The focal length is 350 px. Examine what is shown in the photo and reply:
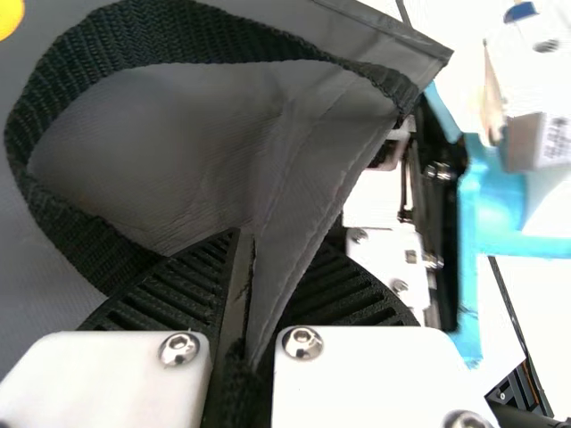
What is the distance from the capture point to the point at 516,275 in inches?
20.52

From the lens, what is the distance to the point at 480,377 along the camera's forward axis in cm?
44.9

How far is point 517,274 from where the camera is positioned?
1.719ft

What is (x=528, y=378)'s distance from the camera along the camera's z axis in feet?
1.621

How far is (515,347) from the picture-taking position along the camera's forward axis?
48.9 cm

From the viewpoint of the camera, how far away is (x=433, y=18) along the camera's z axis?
0.542 meters

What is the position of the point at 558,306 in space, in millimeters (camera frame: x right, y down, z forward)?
(443, 159, 560)

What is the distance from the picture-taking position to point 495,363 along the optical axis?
1.524 ft

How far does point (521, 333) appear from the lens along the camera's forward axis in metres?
0.501

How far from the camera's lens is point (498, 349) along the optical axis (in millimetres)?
471

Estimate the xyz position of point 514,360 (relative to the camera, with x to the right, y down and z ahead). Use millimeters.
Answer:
(322, 214, 484)

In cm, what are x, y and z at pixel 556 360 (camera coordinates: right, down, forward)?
(41.7, 23.4, 53.1)
